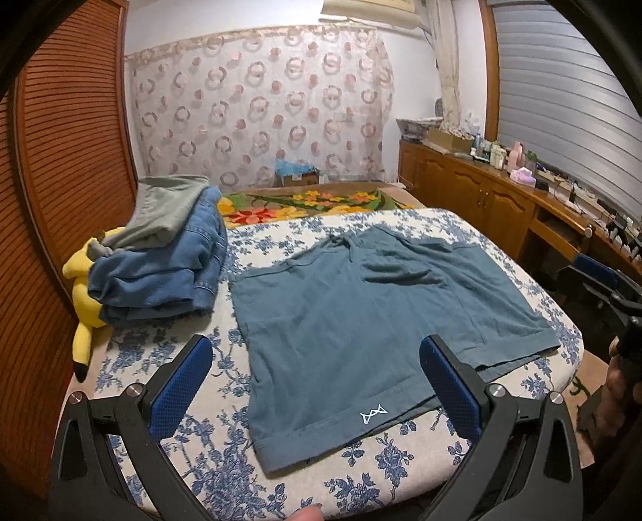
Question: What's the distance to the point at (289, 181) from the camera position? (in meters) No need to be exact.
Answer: Approximately 1.8 m.

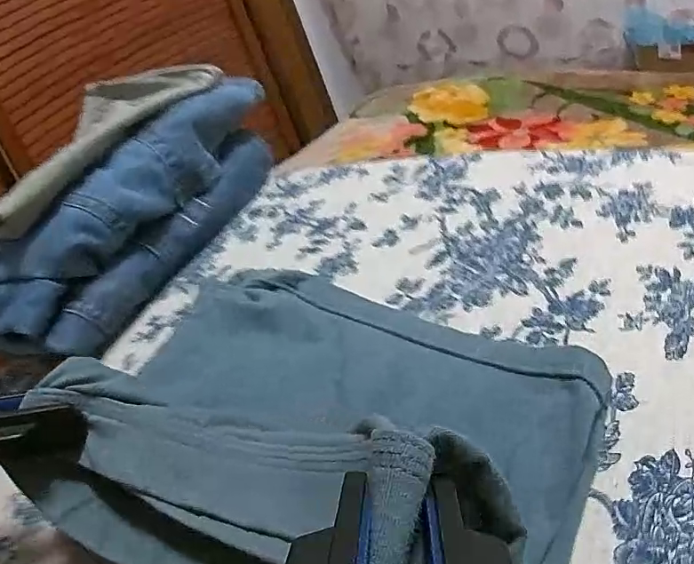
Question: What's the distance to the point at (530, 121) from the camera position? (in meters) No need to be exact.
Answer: Approximately 1.1 m.

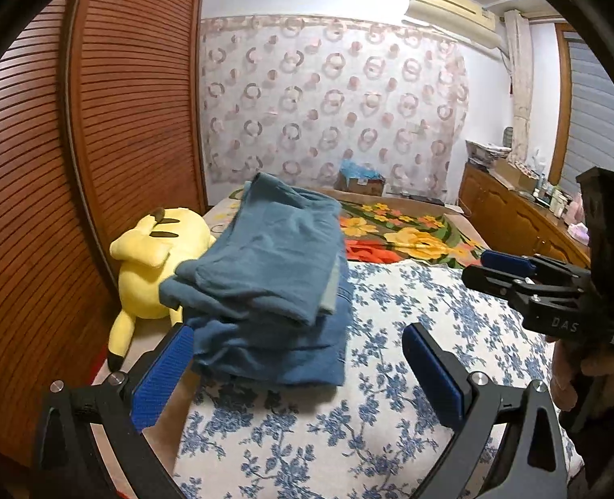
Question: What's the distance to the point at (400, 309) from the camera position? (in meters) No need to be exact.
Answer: Approximately 0.4 m.

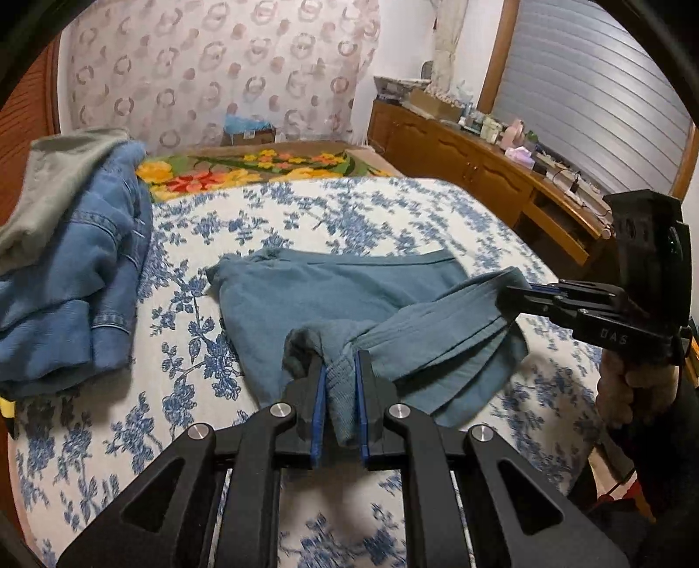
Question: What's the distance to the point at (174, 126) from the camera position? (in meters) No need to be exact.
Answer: Approximately 1.3 m.

